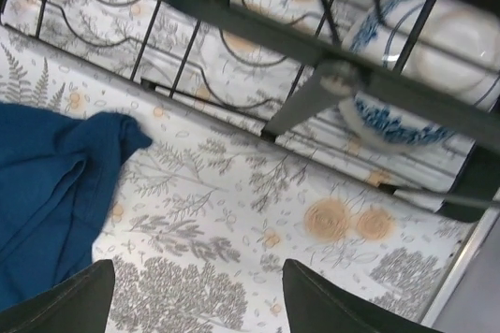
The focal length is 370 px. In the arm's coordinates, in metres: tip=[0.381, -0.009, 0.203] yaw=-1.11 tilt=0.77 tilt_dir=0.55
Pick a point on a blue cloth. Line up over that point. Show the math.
Blue cloth: pixel (7, 184)
Where the gripper would land: (216, 220)
Error right in the picture ≈ -0.193 m
Error up in the picture ≈ 0.032 m
Picture right, in the arm's axes = (cos(yaw), sin(yaw)) = (cos(-1.11), sin(-1.11)) = (0.445, -0.896)
Picture up, in the arm's axes = (-sin(yaw), cos(yaw)) = (0.896, 0.445)
Move = error right * picture right + error up * picture up = -0.193 * (0.445, -0.896) + 0.032 * (0.896, 0.445) = (-0.057, 0.187) m
Target = tip + move = (0.381, -0.009) + (-0.057, 0.187) = (0.324, 0.178) m
Length of the move = sqrt((-0.057)^2 + 0.187^2) = 0.195 m
Lined up before the move (within 0.02 m)? 0.195 >= 0.02, so no
